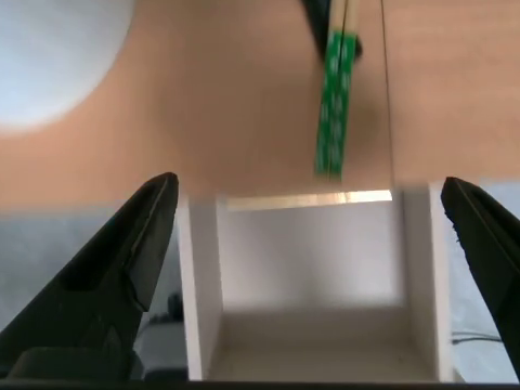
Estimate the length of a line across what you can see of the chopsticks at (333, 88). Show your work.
Actual size ≈ 1.6 cm
Edge pixels: (322, 87), (349, 90)
Size in the image = √((349 - 322)² + (90 - 87)²) = 27 px
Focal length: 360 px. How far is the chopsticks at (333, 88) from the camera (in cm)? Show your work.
Depth = focal length × actual size / size in the image = 360 × 1.6 / 27 = 21.3 cm
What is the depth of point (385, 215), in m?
0.595
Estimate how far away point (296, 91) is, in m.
0.215
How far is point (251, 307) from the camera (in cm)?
61.7
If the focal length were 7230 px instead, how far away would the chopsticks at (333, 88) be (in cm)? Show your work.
Depth = focal length × actual size / size in the image = 7230 × 1.6 / 27 = 428.4 cm
